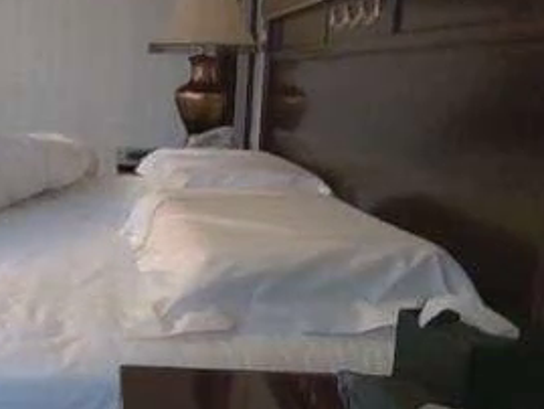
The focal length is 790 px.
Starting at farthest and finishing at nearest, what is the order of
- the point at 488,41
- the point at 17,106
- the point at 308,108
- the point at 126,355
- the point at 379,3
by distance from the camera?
1. the point at 17,106
2. the point at 308,108
3. the point at 379,3
4. the point at 488,41
5. the point at 126,355

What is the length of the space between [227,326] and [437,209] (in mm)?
520

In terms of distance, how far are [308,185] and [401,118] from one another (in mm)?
425

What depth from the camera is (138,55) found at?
4371mm

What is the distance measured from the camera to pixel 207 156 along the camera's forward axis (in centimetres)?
231.6

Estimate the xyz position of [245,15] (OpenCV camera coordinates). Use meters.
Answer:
(-0.118, -0.805, 3.416)

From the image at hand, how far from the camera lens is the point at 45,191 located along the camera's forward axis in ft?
7.00

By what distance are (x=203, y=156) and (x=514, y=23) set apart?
50.34 inches

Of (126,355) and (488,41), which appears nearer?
(126,355)

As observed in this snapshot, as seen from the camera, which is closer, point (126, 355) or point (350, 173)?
point (126, 355)

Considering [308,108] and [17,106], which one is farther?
[17,106]

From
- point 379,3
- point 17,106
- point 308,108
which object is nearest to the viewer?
point 379,3

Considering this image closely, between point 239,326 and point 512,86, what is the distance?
0.50m

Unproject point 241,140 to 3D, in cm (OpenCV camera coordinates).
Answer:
(-12.4, -24.7, 311.1)

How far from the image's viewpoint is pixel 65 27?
4.27 m

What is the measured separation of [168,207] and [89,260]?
0.17m

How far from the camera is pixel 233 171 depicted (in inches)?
77.81

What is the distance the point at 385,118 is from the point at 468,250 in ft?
1.46

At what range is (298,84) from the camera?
234.7cm

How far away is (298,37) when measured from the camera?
7.683 feet

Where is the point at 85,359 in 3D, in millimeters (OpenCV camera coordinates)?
(-217, 182, 907)

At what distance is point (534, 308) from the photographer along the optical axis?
3.379 ft

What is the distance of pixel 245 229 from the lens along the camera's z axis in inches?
46.31
